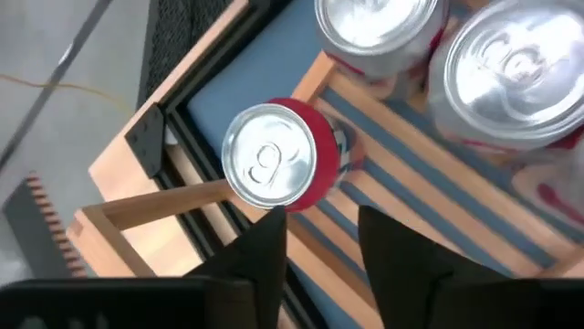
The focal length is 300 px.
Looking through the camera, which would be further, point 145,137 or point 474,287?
point 145,137

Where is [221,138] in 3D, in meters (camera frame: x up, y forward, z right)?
(0.031, 0.319, -0.079)

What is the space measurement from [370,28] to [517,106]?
7.0cm

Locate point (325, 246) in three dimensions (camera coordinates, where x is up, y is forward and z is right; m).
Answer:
(-0.075, 0.281, 0.029)

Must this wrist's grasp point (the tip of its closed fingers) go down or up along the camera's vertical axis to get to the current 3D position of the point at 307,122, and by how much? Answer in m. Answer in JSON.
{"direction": "up", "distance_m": 0.042}

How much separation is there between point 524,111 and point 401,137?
13.8 cm

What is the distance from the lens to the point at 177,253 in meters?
0.352

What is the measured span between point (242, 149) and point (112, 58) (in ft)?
5.706

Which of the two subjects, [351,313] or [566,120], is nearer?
[566,120]

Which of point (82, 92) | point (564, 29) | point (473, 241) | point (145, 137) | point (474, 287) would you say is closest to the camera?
point (474, 287)

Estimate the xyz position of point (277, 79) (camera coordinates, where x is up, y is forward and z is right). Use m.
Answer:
(0.086, 0.293, -0.017)

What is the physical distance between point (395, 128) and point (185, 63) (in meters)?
0.233

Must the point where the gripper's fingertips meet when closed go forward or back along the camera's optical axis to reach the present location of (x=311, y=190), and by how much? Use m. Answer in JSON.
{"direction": "forward", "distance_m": 0.044}

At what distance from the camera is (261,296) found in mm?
64

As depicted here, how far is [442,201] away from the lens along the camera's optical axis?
0.244 metres

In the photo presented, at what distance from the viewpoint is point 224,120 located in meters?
0.315

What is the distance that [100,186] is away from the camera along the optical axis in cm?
39.8

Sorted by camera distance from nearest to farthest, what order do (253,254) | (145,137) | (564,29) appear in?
(253,254)
(564,29)
(145,137)

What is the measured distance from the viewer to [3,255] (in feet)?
6.618

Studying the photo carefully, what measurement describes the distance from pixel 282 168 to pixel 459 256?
99 millimetres

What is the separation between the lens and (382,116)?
0.257 metres

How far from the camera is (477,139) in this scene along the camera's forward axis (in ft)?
0.412

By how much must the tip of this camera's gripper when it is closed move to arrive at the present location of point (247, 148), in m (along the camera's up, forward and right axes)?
(0.029, 0.050, -0.035)

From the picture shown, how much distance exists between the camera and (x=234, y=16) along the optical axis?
0.293 metres

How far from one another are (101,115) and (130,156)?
1.493 metres

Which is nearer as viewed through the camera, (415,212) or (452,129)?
(452,129)

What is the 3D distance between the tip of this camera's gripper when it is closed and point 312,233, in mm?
181
